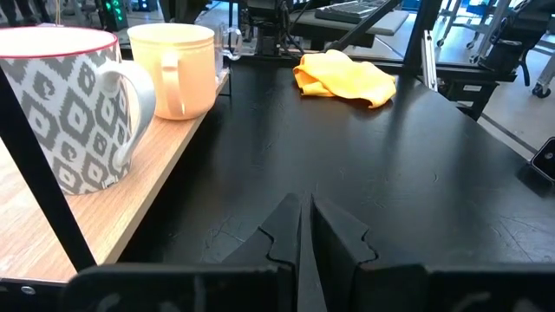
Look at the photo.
For the orange mug seen at column 173, row 70 versus the white mug seen at column 60, row 109, the deeper object is the orange mug.
For the cloth seen at column 342, row 77 versus the shelf seen at column 103, row 226, the deeper object is the cloth.
For point column 9, row 225 versus point column 434, row 155, the deeper object is point column 434, row 155.
For point column 537, row 94 versus point column 13, row 205, the deeper object is point column 537, row 94.
For point column 353, row 230 versus point column 322, row 68, the deeper object is point column 322, row 68.
